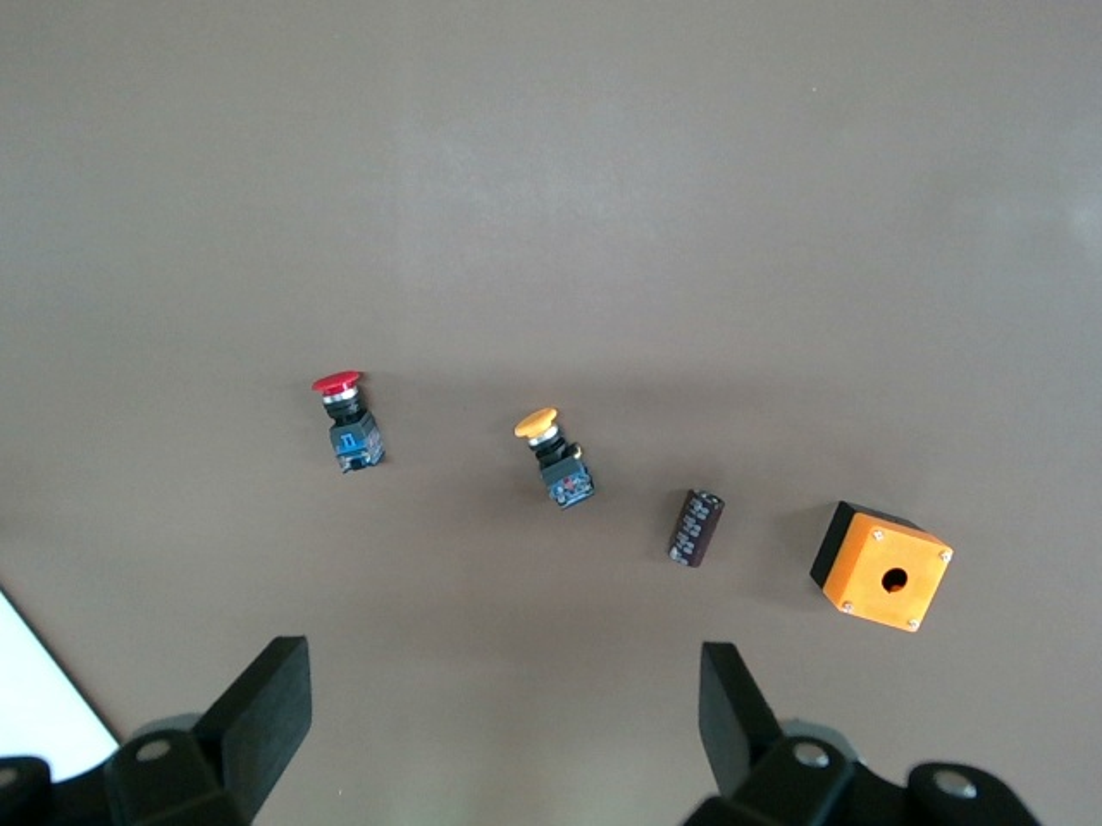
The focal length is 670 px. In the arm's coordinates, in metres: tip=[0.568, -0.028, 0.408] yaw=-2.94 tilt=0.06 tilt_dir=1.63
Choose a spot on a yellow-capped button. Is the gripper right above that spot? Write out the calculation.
Yellow-capped button: pixel (534, 425)
Spot straight below the gripper: (541, 402)
Error right in the image: about -0.005 m
Error up in the image: about -0.015 m
Image right, in the arm's axes = (cos(yaw), sin(yaw)) = (cos(-2.94), sin(-2.94)) = (-0.980, -0.200)
Image up, in the arm's axes = (-sin(yaw), cos(yaw)) = (0.200, -0.980)
Move = error right * image right + error up * image up = -0.005 * (-0.980, -0.200) + (-0.015) * (0.200, -0.980) = (0.002, 0.016) m
Target = tip + move = (0.568, -0.028) + (0.002, 0.016) = (0.570, -0.012) m
Length of the move = sqrt(0.002^2 + 0.016^2) = 0.016 m
Lined up (within 0.02 m)? 0.016 < 0.02, so yes
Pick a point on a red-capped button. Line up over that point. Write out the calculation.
Red-capped button: pixel (338, 382)
Spot straight below the gripper: (541, 402)
Error right in the image: about -0.162 m
Error up in the image: about 0.023 m
Image right, in the arm's axes = (cos(yaw), sin(yaw)) = (cos(-2.94), sin(-2.94)) = (-0.980, -0.200)
Image up, in the arm's axes = (-sin(yaw), cos(yaw)) = (0.200, -0.980)
Move = error right * image right + error up * image up = -0.162 * (-0.980, -0.200) + 0.023 * (0.200, -0.980) = (0.163, 0.010) m
Target = tip + move = (0.568, -0.028) + (0.163, 0.010) = (0.731, -0.018) m
Length of the move = sqrt(0.163^2 + 0.010^2) = 0.163 m
Lined up already (within 0.02 m)? 0.163 >= 0.02, so no
